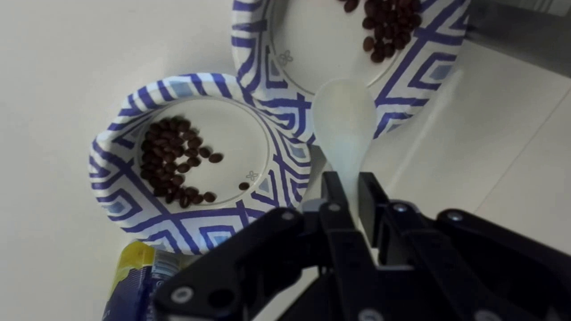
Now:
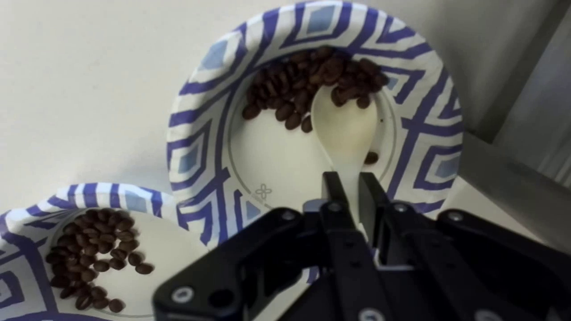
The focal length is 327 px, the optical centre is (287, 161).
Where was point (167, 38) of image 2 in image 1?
out of view
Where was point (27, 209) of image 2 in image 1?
[108, 128]
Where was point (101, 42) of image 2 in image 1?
out of view
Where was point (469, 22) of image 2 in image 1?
out of view
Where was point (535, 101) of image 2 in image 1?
out of view
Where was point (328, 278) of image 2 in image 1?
on the gripper
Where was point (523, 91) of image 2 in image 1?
out of view
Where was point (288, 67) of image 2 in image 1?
out of view
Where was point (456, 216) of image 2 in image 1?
on the gripper
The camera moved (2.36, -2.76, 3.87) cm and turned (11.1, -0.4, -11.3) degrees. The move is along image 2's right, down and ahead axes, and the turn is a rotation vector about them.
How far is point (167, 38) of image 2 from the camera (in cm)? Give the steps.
Same point in image 1: out of view, so can't triangulate
Estimated depth: about 16.7 cm
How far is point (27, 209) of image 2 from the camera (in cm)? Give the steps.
Same point in image 1: (108, 128)
Lens distortion: small
Corrected for the turn = (108, 128) rotated by (-11.1, 0.4, 11.3) degrees = (116, 157)
Parallax in x = 116 - 27 = 89 px
Pixels from centre = 116 - 287 = -171 px
Depth = (focal length * move right - pixels from centre * move ahead) / parallax = (327 * 2.36 - (-171) * 3.87) / 89 = (771.72 - (-661.77)) / 89 = 1433.49 / 89 = 16.1 cm
